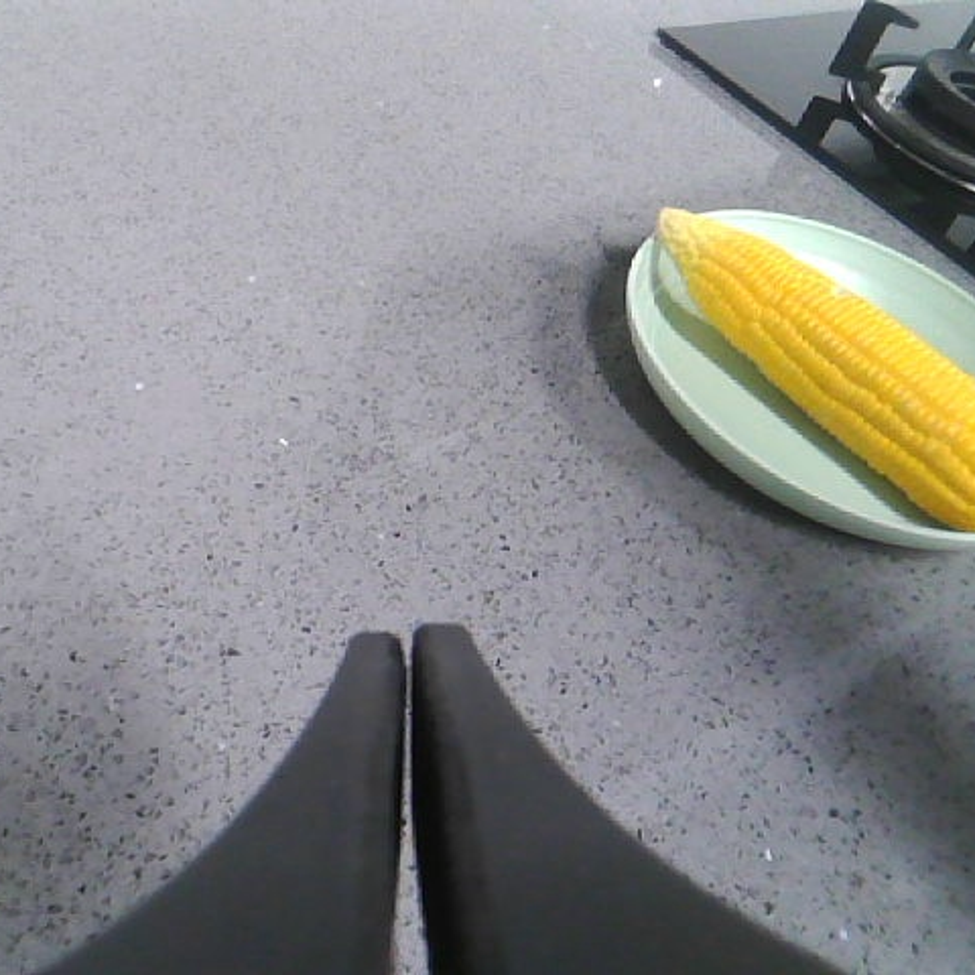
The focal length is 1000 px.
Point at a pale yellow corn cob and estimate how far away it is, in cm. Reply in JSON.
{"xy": [963, 451], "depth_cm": 36.6}
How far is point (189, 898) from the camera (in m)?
0.066
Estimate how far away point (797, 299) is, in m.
0.397
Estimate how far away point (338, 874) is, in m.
0.069
